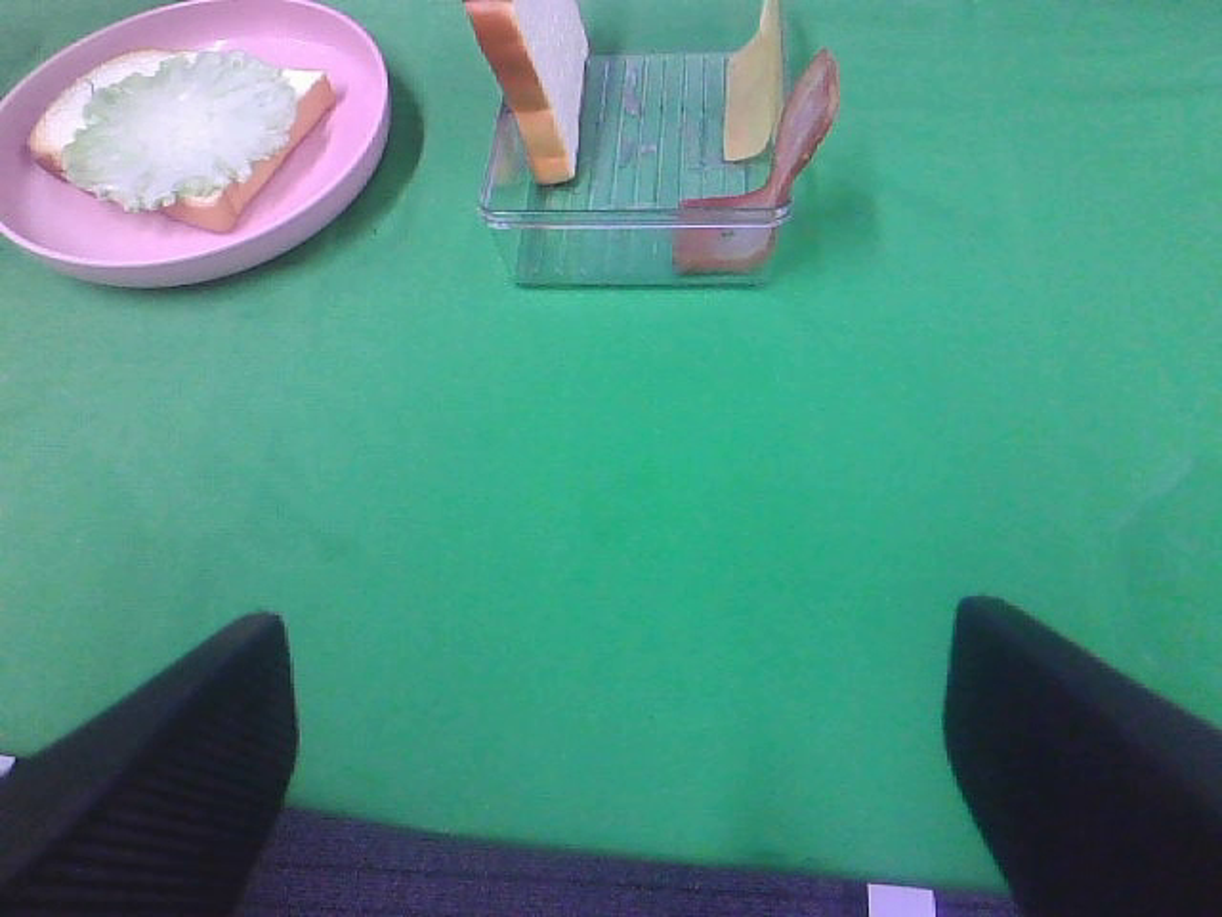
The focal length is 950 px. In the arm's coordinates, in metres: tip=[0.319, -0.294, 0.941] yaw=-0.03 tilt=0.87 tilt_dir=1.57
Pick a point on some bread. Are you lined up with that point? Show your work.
Bread: pixel (531, 39)
Spot straight below the gripper: (622, 842)
Offset right in the picture ≈ -0.035 m
Offset up in the picture ≈ 0.319 m
Picture right, in the arm's axes = (cos(yaw), sin(yaw)) = (cos(-0.03), sin(-0.03)) = (1.000, -0.030)
Picture up, in the arm's axes = (-sin(yaw), cos(yaw)) = (0.030, 1.000)
Move = offset right × picture right + offset up × picture up = -0.035 × (1.000, -0.030) + 0.319 × (0.030, 1.000) = (-0.025, 0.320) m
Target = tip + move = (0.319, -0.294) + (-0.025, 0.320) = (0.294, 0.026) m
Length of the move = √((-0.025)² + 0.320²) = 0.321 m
Lined up (within 0.02 m)? 0.321 ≥ 0.02, so no
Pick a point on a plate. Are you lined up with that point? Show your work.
Plate: pixel (100, 243)
Spot straight below the gripper: (622, 842)
Offset right in the picture ≈ -0.248 m
Offset up in the picture ≈ 0.273 m
Picture right, in the arm's axes = (cos(yaw), sin(yaw)) = (cos(-0.03), sin(-0.03)) = (1.000, -0.030)
Picture up, in the arm's axes = (-sin(yaw), cos(yaw)) = (0.030, 1.000)
Move = offset right × picture right + offset up × picture up = -0.248 × (1.000, -0.030) + 0.273 × (0.030, 1.000) = (-0.240, 0.280) m
Target = tip + move = (0.319, -0.294) + (-0.240, 0.280) = (0.079, -0.014) m
Length of the move = √((-0.240)² + 0.280²) = 0.369 m
Lined up (within 0.02 m)? 0.369 ≥ 0.02, so no
